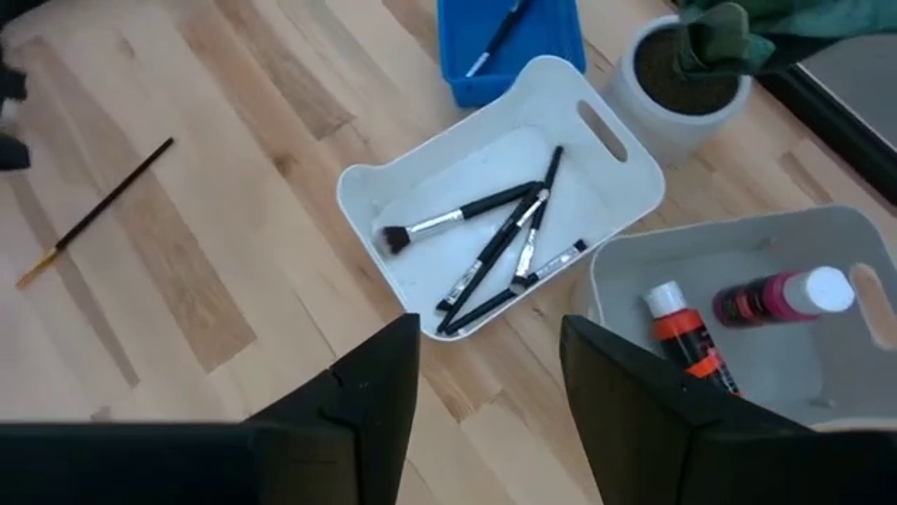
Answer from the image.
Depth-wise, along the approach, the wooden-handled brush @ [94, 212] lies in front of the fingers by 27.5 cm.
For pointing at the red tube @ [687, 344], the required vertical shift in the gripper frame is down.
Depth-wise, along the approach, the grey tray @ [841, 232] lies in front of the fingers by 20.4 cm.
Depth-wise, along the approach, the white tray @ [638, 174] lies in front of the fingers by 23.0 cm.
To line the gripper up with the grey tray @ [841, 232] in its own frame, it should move 26.2 cm to the right and 3.9 cm down.
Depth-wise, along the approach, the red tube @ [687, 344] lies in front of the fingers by 18.6 cm.
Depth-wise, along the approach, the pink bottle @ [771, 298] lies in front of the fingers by 16.8 cm.
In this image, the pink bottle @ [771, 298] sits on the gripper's right.
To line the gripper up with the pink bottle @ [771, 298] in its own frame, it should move 19.7 cm to the right and 7.2 cm down.
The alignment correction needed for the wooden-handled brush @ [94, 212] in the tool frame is 31.2 cm to the left and 4.5 cm down.
